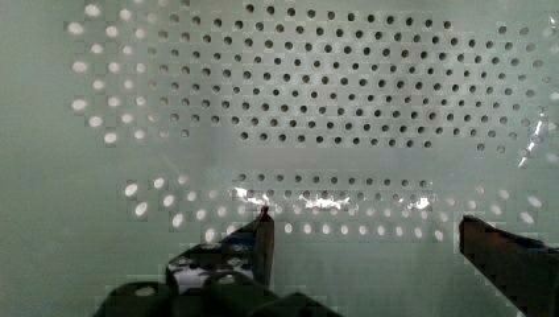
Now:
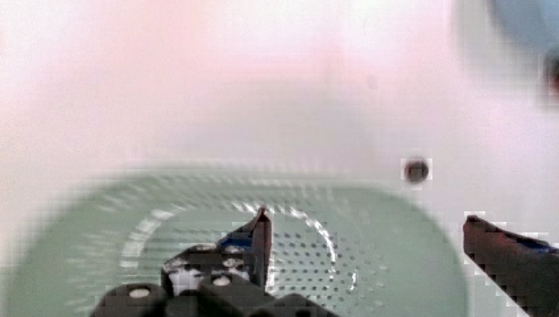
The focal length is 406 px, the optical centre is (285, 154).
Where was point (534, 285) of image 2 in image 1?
on the gripper
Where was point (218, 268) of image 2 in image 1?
on the gripper
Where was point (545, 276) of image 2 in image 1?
on the gripper
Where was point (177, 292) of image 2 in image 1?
on the gripper
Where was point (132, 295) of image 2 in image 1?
on the gripper
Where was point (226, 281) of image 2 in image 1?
on the gripper
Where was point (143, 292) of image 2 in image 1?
on the gripper
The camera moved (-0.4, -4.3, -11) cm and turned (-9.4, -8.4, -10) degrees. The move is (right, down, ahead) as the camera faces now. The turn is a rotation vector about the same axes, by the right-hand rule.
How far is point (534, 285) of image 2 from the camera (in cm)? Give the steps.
Same point in image 1: it moves with the camera, so can't triangulate
Estimated depth: about 12.4 cm
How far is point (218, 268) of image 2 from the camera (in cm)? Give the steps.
Same point in image 1: it moves with the camera, so can't triangulate
Estimated depth: about 11.0 cm
